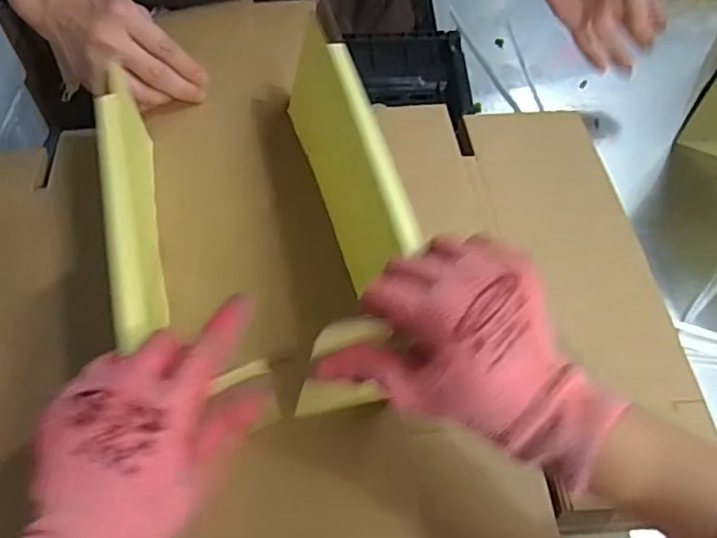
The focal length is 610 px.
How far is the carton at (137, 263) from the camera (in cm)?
40.7
